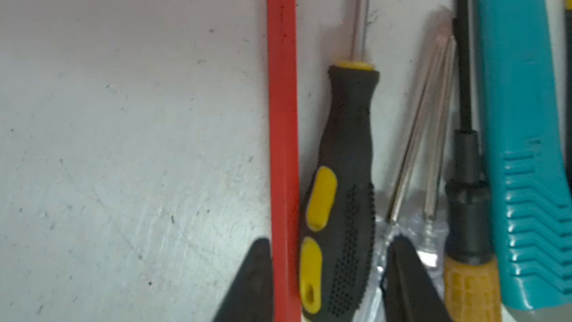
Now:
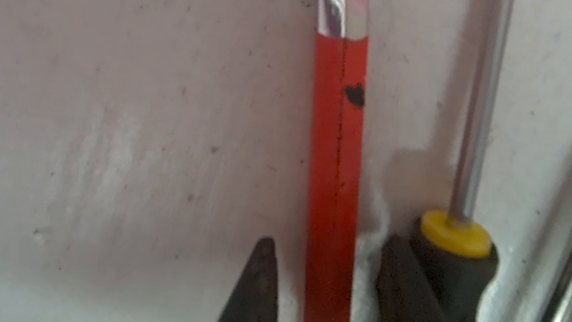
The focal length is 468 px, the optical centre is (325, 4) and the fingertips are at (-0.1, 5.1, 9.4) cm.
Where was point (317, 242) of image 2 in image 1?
[273, 75]
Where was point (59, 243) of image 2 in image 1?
[122, 93]
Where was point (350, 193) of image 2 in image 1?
[290, 42]
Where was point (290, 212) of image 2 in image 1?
[258, 67]
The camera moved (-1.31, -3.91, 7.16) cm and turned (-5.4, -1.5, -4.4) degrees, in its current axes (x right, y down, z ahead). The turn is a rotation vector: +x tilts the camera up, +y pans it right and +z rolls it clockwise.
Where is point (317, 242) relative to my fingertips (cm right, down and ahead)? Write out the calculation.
Same point in image 1: (273, 75)
Lens distortion: small
With the camera's turn undone = (273, 75) rotated by (5.4, 1.5, 4.4) degrees = (282, 27)
Disparity in y = 27 − 242 = -215 px
Pixels from centre = 27 − 4 = 23 px
Depth = (focal length × move down − pixels from centre × move ahead) ÷ disparity = (468 × (-3.91) − 23 × 7.16) ÷ (-215) = (-1829.88 − 164.68) ÷ (-215) = -1994.56 ÷ (-215) = 9.3 cm
Right of the camera ≈ -0.1 cm
Down from the camera ≈ 4.4 cm
Offset = (right, down, depth) − fingertips = (-0.1, 4.4, 9.3) − (-0.1, 5.1, 9.4) = (0.0, -0.7, -0.1) cm
Is that point where the fingertips would close? yes
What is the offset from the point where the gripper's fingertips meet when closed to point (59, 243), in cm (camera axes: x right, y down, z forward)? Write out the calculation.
Same point in image 1: (122, 93)
Lens distortion: small
With the camera's turn undone = (122, 93) rotated by (5.4, 1.5, 4.4) degrees = (134, 32)
Disparity in y = 32 − 243 = -211 px
Pixels from centre = 32 − 4 = 28 px
Depth = (focal length × move down − pixels from centre × move ahead) ÷ disparity = (468 × (-3.91) − 28 × 7.16) ÷ (-211) = (-1829.88 − 200.48) ÷ (-211) = -2030.36 ÷ (-211) = 9.6 cm
Right of the camera ≈ -5.5 cm
Down from the camera ≈ 4.6 cm
Offset = (right, down, depth) − fingertips = (-5.5, 4.6, 9.6) − (-0.1, 5.1, 9.4) = (-5.4, -0.5, 0.2) cm
Is that point where the fingertips would close? no
